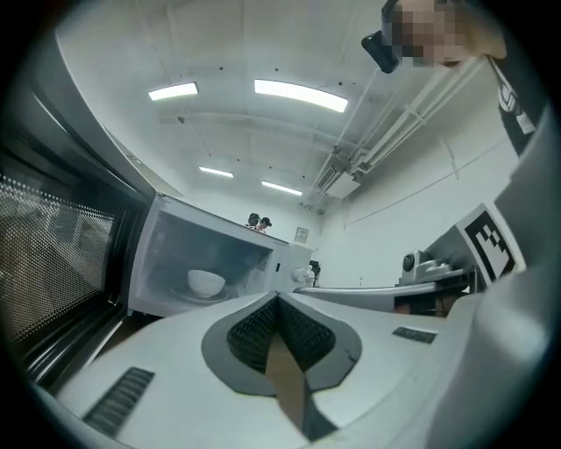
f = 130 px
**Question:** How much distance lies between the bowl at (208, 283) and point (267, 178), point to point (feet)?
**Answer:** roughly 14.1 feet

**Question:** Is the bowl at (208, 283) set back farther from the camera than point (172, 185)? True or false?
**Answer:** false

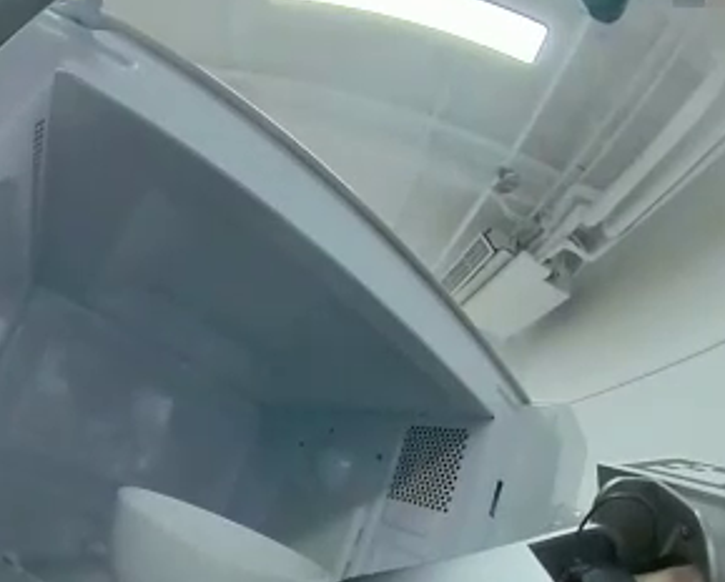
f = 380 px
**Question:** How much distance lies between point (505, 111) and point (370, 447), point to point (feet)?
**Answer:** roughly 9.0 feet

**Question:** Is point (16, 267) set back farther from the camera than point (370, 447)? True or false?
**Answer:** false

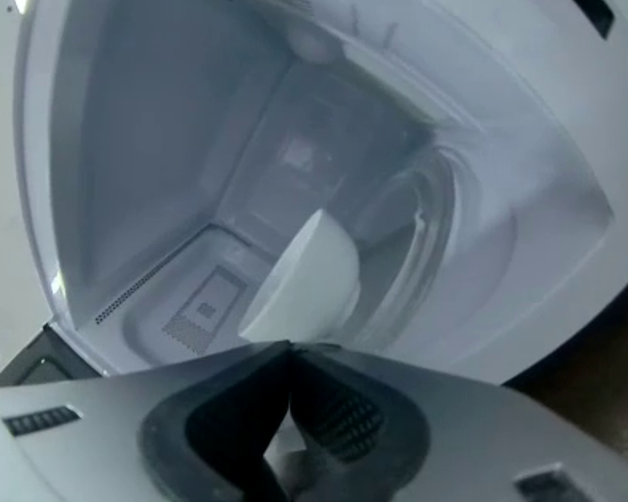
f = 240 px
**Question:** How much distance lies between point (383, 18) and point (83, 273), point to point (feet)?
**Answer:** roughly 0.7 feet

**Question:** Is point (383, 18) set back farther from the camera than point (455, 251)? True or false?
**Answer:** false

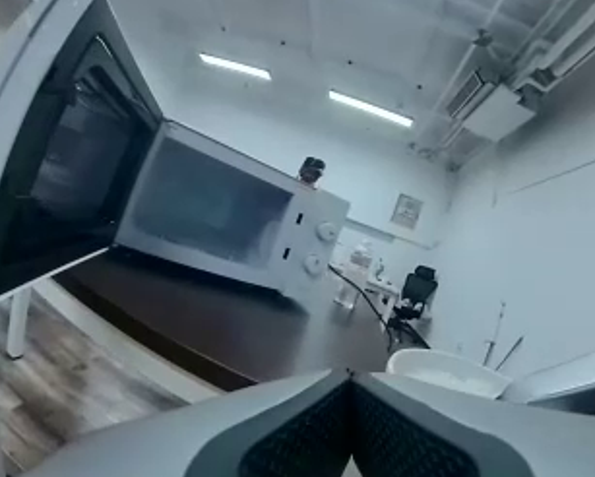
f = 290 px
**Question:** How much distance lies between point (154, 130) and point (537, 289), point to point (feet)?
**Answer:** roughly 8.2 feet

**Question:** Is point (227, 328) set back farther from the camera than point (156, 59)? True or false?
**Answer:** false

